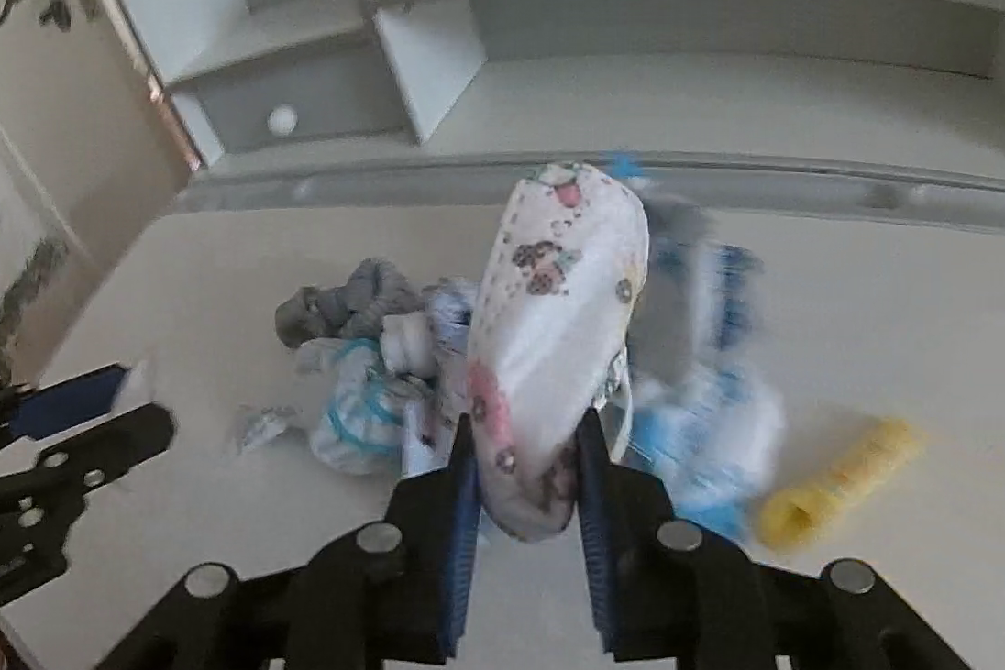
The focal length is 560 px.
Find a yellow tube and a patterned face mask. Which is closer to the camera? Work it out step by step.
Yellow tube: at (808, 507), depth ≈ 17.3 cm
Patterned face mask: at (568, 259), depth ≈ 11.4 cm
Compare the depths: 11.4 < 17.3
Answer: patterned face mask
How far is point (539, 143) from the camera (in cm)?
37.6
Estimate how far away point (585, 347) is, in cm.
11.3
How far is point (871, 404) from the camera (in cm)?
20.0
